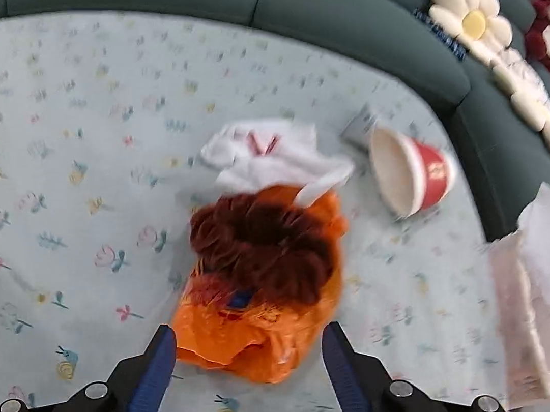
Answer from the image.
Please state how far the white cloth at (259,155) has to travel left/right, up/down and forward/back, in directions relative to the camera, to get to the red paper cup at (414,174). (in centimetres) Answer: 13.2 cm right, 0.3 cm down, 1.8 cm forward
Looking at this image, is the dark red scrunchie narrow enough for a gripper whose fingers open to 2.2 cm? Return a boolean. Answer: false
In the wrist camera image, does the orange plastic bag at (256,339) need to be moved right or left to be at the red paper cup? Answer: right
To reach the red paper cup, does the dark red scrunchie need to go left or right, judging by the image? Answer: right
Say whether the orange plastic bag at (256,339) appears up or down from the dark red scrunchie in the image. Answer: down
